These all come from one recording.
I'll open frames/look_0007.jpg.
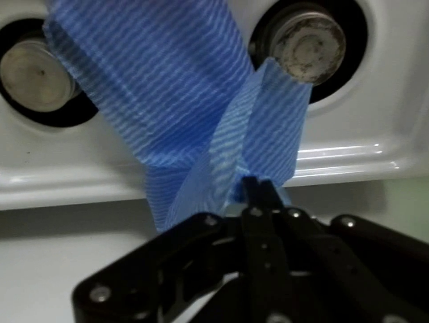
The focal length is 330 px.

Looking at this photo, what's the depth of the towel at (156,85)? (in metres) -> 0.281
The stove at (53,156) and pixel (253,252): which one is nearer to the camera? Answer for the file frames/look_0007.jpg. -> pixel (253,252)
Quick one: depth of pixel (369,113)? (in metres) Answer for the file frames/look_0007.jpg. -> 0.323
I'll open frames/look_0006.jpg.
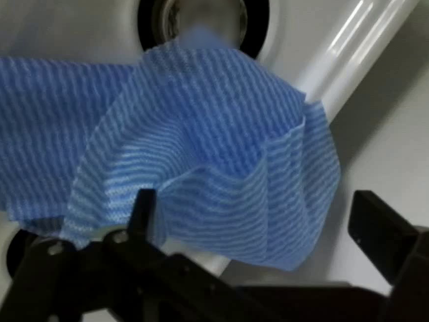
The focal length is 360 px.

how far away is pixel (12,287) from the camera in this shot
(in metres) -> 0.088
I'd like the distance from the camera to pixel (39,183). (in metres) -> 0.256
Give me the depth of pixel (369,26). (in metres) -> 0.293
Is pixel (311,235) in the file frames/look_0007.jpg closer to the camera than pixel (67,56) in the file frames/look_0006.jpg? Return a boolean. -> True
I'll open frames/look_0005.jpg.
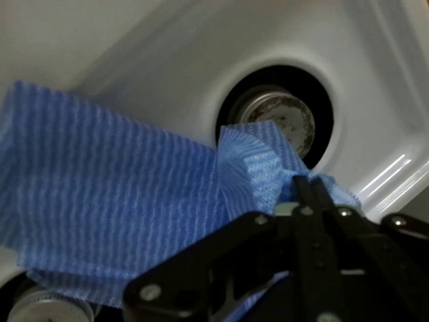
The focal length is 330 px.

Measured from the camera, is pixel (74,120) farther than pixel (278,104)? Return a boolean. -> False
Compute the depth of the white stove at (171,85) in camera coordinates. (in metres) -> 0.233
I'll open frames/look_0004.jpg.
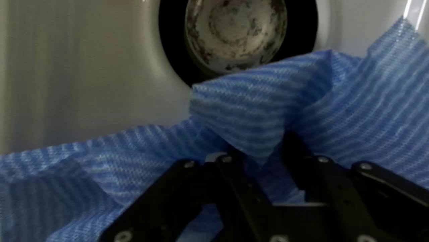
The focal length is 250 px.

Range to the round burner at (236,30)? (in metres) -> 0.146
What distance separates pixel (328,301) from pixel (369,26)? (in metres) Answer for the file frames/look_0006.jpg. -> 0.260
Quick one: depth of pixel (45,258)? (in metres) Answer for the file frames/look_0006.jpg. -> 0.098
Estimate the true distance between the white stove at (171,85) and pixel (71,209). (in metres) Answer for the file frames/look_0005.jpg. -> 0.109
